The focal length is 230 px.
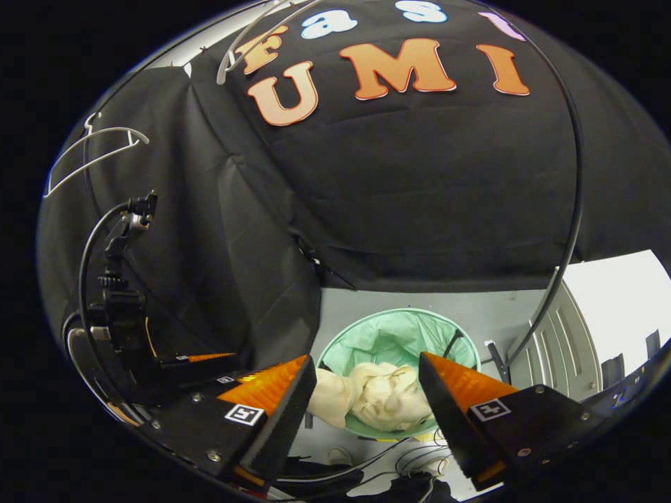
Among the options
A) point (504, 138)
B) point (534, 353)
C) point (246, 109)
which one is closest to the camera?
point (534, 353)

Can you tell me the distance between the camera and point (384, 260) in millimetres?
973

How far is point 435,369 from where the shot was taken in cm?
10.7

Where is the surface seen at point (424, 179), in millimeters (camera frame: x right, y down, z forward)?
(309, -293, 711)

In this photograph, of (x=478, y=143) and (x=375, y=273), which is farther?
(x=375, y=273)

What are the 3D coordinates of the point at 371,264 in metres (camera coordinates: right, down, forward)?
(0.164, 0.067, 1.008)

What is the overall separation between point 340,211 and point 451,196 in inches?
17.39

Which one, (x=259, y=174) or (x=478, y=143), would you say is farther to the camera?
(x=259, y=174)

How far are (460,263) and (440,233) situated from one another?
19.0cm

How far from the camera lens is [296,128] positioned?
738mm

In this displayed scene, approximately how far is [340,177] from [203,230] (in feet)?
2.006

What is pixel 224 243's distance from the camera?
87.1 centimetres

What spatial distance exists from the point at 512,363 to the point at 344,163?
1097 mm

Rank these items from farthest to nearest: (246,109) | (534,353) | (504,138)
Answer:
(246,109) → (504,138) → (534,353)

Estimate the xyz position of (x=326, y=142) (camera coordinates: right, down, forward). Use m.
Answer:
(-0.047, -0.460, 0.741)

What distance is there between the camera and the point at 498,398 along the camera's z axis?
2.23 inches

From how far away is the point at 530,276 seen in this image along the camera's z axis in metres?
0.747

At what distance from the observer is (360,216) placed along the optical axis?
0.885m

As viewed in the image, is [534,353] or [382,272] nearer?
[534,353]

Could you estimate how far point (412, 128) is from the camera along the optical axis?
617 mm

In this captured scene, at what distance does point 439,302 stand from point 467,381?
0.999 meters

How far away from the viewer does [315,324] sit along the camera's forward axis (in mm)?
1145

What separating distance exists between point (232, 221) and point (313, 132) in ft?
1.698
